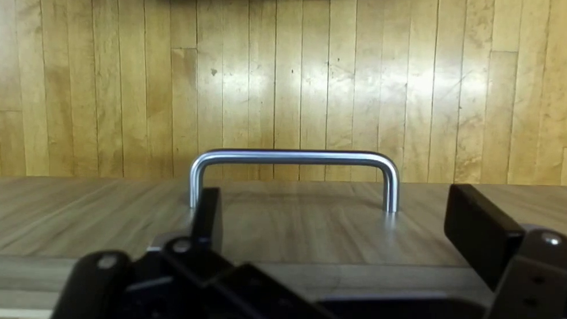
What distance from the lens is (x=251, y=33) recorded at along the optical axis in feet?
2.887

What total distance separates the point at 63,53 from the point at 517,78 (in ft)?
3.151

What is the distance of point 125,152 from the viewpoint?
916 mm

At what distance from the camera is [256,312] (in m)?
0.084

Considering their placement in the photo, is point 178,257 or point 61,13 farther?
point 61,13

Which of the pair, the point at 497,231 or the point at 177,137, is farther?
the point at 177,137

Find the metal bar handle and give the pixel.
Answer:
(294,157)

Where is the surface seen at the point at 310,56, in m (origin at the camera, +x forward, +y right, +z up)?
(0.891, 0.056, 0.217)

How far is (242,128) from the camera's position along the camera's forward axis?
0.914m

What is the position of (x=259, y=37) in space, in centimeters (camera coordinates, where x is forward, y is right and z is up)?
(88.1, -5.2, 25.6)

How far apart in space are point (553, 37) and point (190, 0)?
2.463 feet

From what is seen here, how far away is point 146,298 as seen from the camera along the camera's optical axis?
111 millimetres

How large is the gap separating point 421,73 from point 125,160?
66.5 centimetres

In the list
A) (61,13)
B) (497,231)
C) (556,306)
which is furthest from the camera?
(61,13)

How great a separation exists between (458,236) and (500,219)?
0.024 metres

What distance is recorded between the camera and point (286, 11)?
34.50 inches

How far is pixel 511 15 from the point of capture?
89.6cm

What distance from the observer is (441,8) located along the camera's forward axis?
888mm
